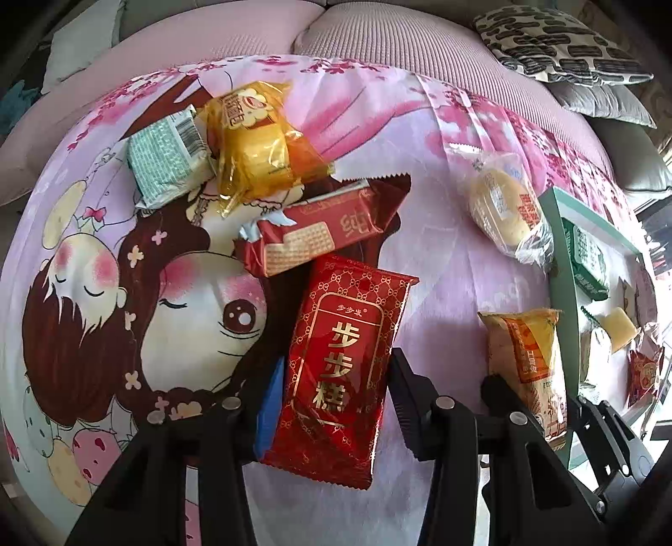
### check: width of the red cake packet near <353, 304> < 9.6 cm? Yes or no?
Yes

